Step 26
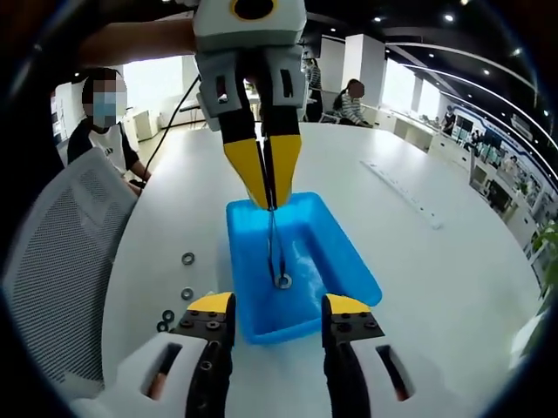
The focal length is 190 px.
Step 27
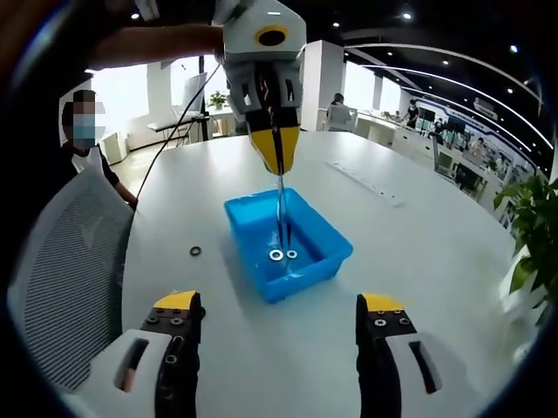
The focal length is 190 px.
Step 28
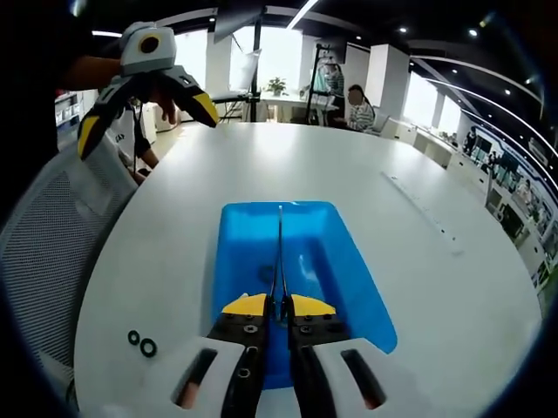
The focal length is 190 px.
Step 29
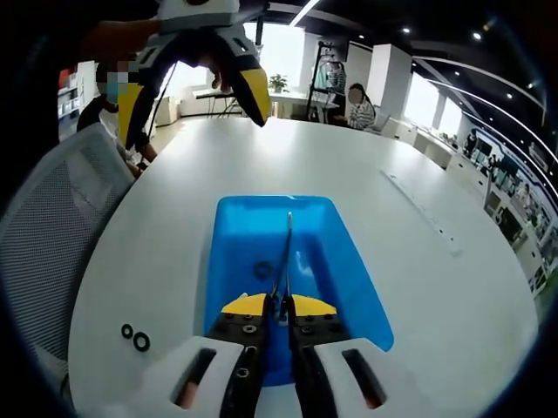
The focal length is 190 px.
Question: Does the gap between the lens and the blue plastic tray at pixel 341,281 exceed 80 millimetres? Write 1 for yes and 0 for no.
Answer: 1

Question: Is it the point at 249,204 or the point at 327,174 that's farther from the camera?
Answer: The point at 327,174.

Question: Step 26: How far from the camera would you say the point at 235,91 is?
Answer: 102 millimetres.

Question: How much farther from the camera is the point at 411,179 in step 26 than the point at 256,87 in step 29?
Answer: 324 millimetres.

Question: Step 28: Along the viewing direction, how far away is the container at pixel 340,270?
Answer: 171 millimetres.

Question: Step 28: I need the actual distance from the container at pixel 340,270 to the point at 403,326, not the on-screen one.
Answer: 102 millimetres.

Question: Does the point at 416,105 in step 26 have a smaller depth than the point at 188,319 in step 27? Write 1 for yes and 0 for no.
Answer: 0

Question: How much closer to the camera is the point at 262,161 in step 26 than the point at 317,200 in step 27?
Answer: 282 millimetres.

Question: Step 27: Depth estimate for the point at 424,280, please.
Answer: 219 millimetres.

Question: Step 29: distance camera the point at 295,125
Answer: 683 millimetres.

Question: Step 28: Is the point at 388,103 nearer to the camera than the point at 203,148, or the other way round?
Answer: The point at 203,148.

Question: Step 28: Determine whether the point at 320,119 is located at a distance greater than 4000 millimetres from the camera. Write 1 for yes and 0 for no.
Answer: 0

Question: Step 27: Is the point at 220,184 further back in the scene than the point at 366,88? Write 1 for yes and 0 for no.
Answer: 0

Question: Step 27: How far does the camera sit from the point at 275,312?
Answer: 194 millimetres.

